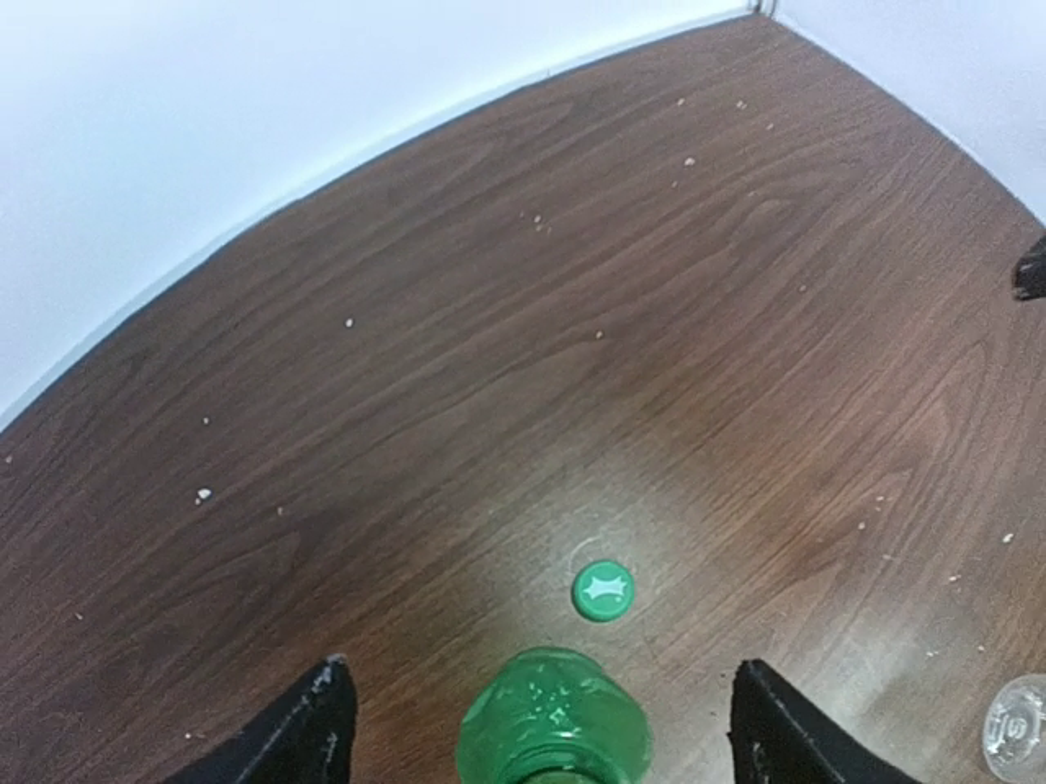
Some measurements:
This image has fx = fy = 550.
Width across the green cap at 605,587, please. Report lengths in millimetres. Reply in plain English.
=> Probably around 29 mm.
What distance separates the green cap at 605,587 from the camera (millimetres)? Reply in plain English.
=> Somewhere near 250 mm.
